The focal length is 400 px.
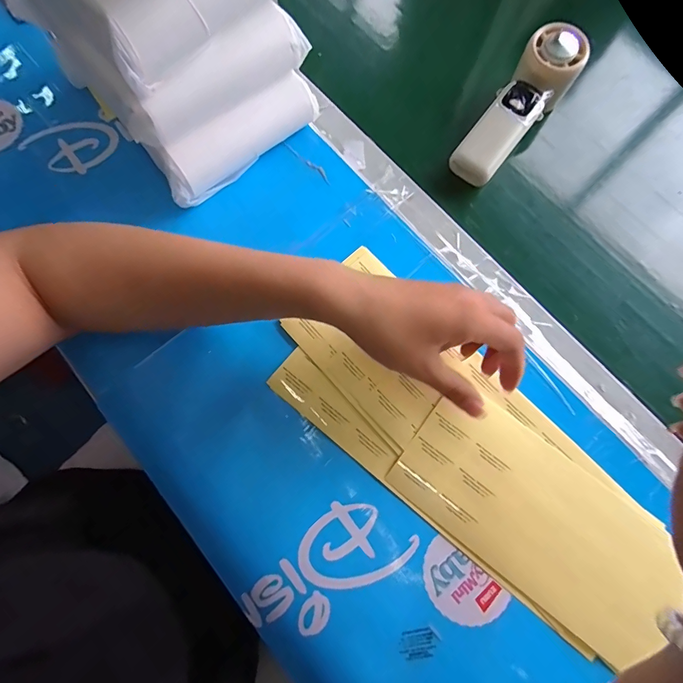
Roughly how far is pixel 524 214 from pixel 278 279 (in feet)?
0.888

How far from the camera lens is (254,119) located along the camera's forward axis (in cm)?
33.7

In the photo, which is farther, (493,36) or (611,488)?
(493,36)

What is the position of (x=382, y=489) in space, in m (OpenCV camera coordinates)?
(0.031, 0.110, 0.294)

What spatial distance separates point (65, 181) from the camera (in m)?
0.361

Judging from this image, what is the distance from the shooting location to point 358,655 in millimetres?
267

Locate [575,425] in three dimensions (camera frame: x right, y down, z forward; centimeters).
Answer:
(18.6, 6.7, 31.5)

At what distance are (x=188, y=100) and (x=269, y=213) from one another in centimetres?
10.0

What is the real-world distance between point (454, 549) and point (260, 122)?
37.5 cm

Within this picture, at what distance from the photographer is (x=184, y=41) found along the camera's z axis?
0.870ft

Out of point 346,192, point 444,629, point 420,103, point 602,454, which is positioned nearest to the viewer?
point 444,629

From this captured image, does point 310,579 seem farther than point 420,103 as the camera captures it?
No

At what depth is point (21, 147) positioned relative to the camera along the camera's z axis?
0.364 m

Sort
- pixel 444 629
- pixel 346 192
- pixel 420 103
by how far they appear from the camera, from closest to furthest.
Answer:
1. pixel 444 629
2. pixel 346 192
3. pixel 420 103

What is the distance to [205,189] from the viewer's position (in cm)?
34.6

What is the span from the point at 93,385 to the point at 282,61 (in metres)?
0.297

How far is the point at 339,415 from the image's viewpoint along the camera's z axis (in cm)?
30.7

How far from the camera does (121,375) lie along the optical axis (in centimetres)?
31.0

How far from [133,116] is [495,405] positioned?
340 mm

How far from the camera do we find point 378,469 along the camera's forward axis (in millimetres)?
296

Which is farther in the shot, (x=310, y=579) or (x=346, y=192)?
(x=346, y=192)

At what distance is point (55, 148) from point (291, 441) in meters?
0.344

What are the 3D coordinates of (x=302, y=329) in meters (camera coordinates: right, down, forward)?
(-0.032, -0.009, 0.319)
